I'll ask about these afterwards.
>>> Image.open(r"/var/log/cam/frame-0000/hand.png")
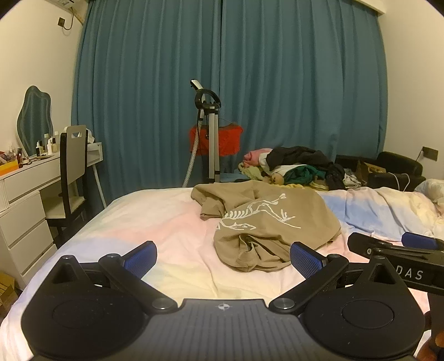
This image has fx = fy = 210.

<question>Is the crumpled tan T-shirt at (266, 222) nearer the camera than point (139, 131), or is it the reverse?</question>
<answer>the crumpled tan T-shirt at (266, 222)</answer>
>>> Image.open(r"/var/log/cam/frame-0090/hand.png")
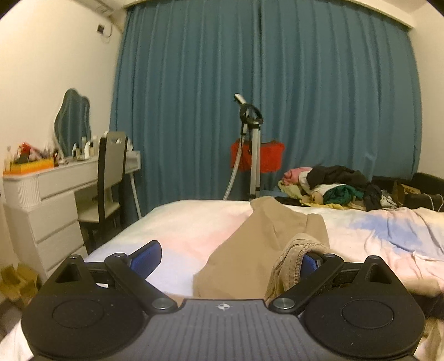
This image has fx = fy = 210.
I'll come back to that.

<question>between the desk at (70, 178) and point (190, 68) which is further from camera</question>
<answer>point (190, 68)</answer>
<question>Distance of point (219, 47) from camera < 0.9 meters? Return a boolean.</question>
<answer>false</answer>
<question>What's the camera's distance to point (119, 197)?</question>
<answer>about 1.54 meters</answer>
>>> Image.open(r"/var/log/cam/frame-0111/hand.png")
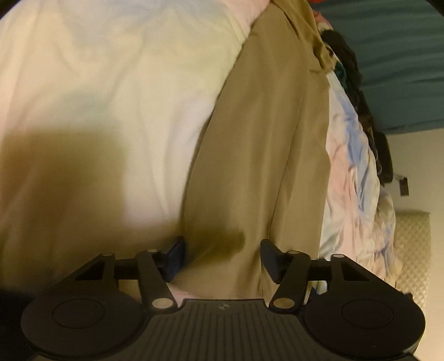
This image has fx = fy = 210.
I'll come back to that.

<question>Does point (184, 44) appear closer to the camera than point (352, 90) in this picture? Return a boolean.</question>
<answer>true</answer>
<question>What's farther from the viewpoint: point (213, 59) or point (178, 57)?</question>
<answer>point (213, 59)</answer>
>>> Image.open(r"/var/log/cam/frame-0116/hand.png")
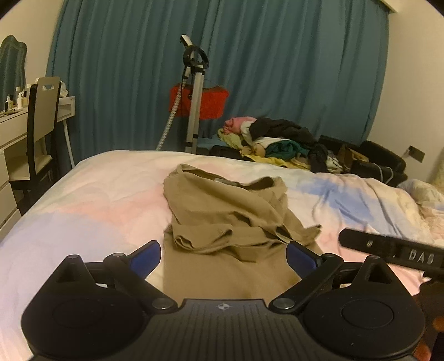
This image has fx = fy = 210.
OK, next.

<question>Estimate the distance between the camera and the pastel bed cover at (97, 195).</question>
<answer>about 0.37 meters</answer>
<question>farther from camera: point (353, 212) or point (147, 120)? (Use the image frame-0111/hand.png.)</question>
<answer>point (353, 212)</answer>
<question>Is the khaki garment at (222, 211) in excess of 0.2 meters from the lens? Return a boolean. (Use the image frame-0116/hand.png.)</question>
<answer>true</answer>
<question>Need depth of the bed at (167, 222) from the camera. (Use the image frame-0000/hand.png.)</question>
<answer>about 0.54 meters</answer>
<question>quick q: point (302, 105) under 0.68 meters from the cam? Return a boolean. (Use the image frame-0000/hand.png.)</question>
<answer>false</answer>
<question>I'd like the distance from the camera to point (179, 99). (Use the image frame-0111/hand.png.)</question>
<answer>about 0.16 meters</answer>
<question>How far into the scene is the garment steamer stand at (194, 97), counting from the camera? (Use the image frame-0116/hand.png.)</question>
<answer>about 1.02 meters</answer>
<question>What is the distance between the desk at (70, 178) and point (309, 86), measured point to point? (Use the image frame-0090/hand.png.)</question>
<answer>about 1.92 meters</answer>
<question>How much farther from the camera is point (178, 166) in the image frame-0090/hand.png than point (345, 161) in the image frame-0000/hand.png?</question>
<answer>0.30 meters</answer>
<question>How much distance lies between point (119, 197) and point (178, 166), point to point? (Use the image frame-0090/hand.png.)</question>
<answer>about 0.64 meters</answer>
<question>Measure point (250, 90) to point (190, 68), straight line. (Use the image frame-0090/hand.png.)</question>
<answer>about 0.61 meters</answer>
